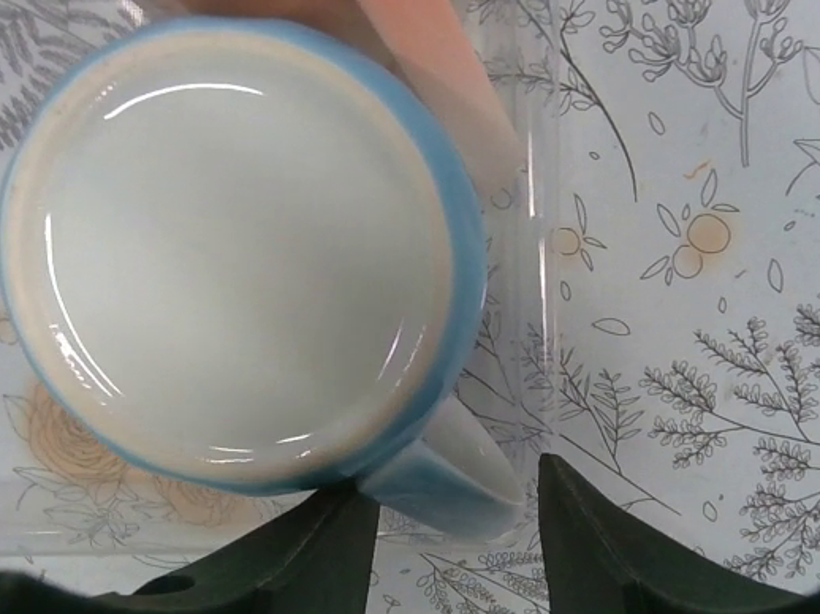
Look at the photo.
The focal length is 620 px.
Before I do anything, I need to know how wide the mug is. Give it in centimetres. Just the number. Answer: 7.8
